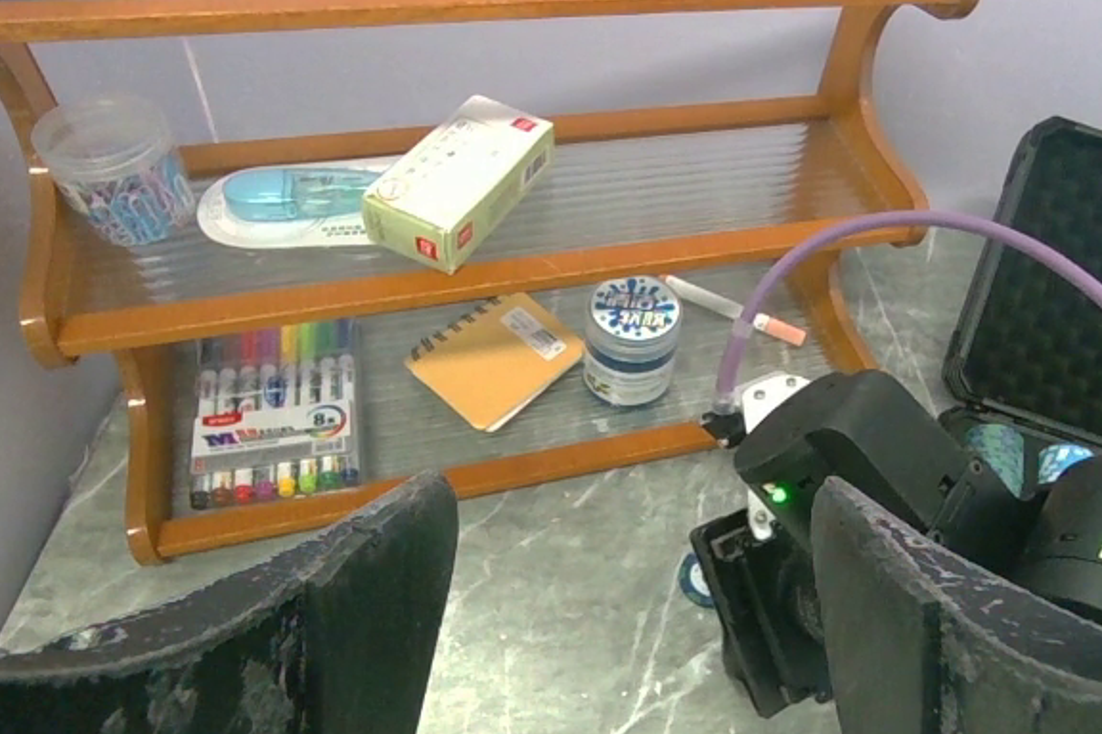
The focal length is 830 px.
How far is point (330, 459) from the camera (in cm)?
50.6
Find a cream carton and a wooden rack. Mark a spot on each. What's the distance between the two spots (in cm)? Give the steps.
Cream carton: at (440, 197), depth ≈ 43.3 cm
Wooden rack: at (98, 306), depth ≈ 40.6 cm
Offset in the image plane ≈ 17.4 cm
Depth offset = 43.3 - 40.6 = 2.7 cm
Straight-line distance = sqrt(offset in the image plane^2 + depth offset^2) = sqrt(17.4^2 + 2.7^2) = 17.6 cm
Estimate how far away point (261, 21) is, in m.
0.344
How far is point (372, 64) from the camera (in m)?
0.649
